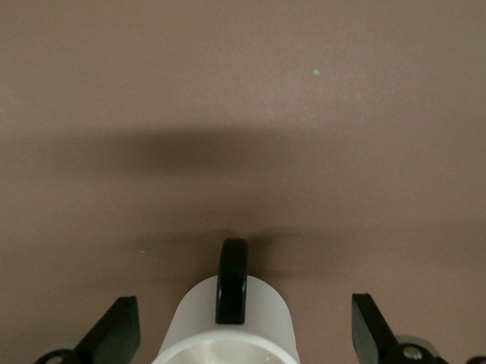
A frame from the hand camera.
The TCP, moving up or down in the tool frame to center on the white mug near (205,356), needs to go 9.1 centimetres down.
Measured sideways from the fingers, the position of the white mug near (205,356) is 3.6 centimetres left.
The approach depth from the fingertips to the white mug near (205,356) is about 9.6 centimetres.
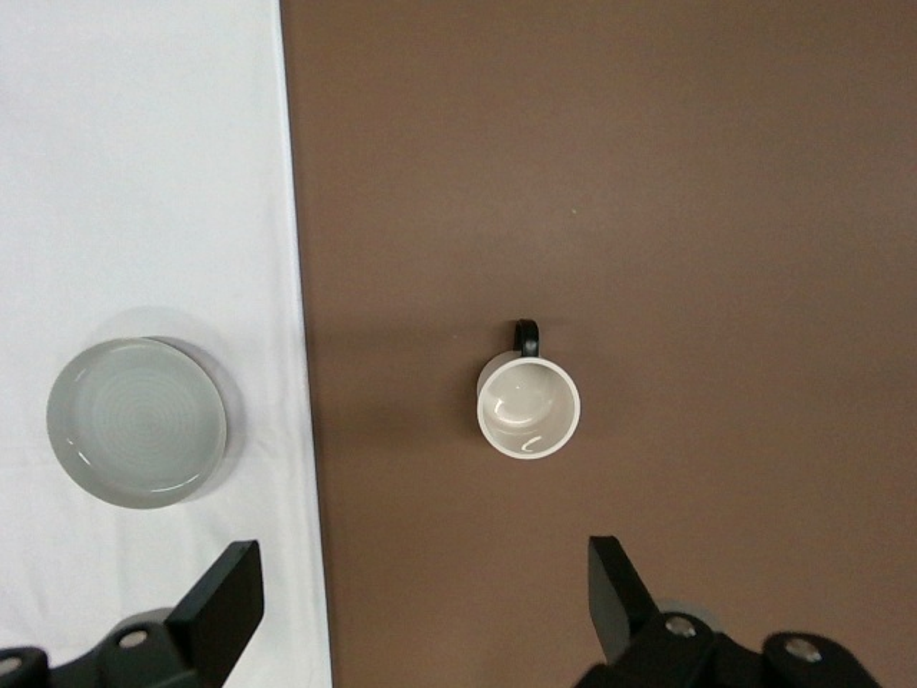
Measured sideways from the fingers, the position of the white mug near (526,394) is 8.2 centimetres right.
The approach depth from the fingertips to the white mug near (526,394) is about 41.6 centimetres.
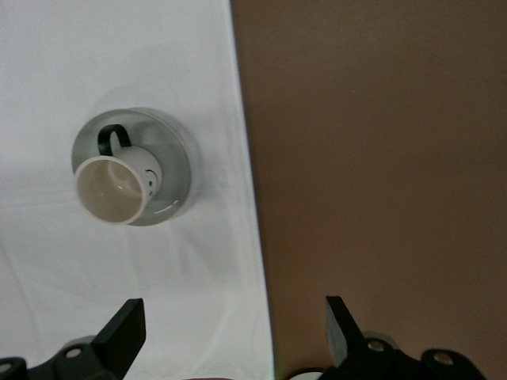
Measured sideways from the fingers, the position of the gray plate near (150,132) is 14.1 centimetres left.
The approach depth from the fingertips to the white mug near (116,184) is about 32.6 centimetres.
